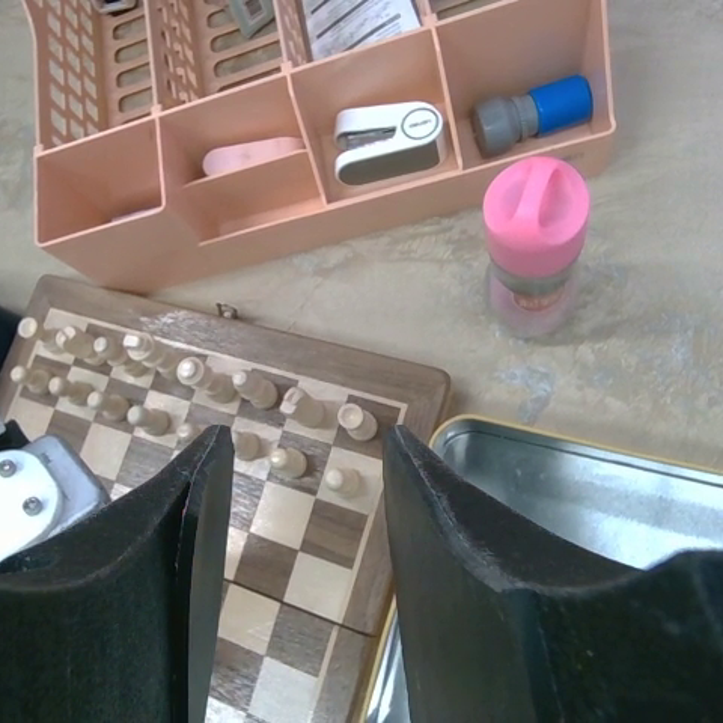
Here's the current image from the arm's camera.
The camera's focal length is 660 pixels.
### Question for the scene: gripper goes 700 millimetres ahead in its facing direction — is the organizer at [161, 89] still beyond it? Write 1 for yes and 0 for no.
0

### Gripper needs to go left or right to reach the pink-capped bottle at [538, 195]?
Right

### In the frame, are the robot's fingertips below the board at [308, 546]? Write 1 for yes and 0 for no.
0

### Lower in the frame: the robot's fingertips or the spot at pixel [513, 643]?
The spot at pixel [513, 643]

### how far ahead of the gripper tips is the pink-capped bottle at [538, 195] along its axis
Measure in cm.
About 12.8 centimetres

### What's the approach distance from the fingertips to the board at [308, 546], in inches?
About 2.5 inches

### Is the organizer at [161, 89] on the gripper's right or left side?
Left

